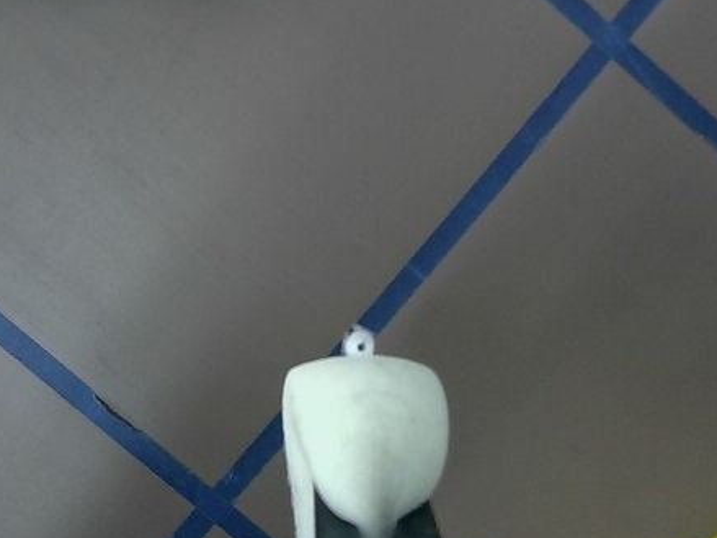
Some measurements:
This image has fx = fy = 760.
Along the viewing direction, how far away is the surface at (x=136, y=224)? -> 28.6 centimetres
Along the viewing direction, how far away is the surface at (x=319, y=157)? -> 29.0 centimetres
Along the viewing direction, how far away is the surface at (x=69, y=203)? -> 28.4 centimetres
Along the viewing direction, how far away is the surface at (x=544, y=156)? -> 29.7 centimetres
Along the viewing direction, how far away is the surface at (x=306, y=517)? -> 15.0 centimetres
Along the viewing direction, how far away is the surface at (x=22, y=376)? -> 28.7 centimetres
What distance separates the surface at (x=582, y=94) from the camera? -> 29.6 centimetres
